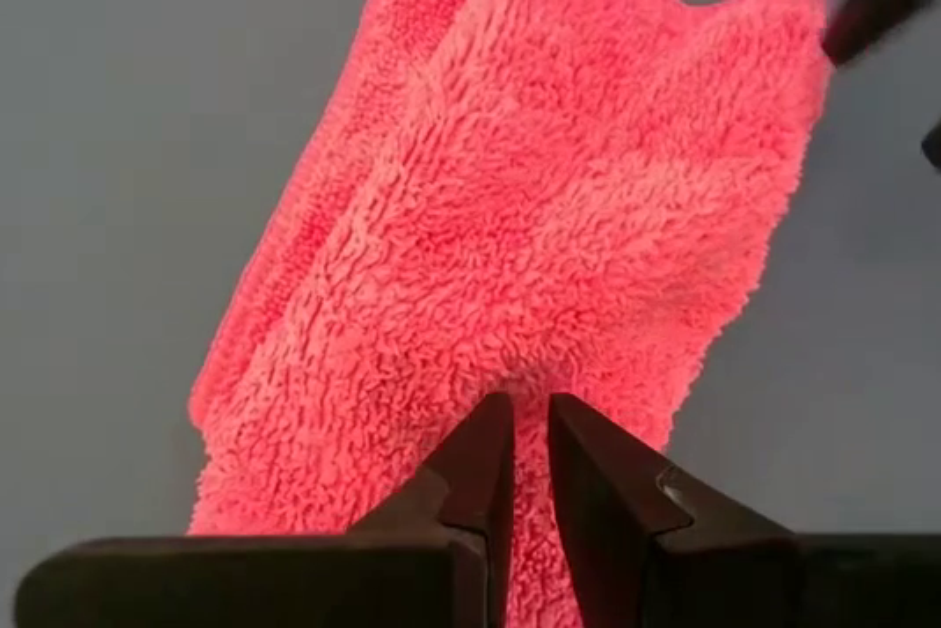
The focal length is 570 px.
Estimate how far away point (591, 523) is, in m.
0.076
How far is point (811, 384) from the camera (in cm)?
14.3
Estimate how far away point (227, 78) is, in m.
0.135
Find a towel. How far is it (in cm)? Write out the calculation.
Position in the image: (544, 183)
Edge pixels: (293, 174), (704, 353)
Apparent size = √((704 − 293)² + (353 − 174)²) = 448 px
True size ≈ 9.2 cm
Distance = focal length × true size ÷ apparent size = 570 × 9.2 ÷ 448 = 11.7 cm
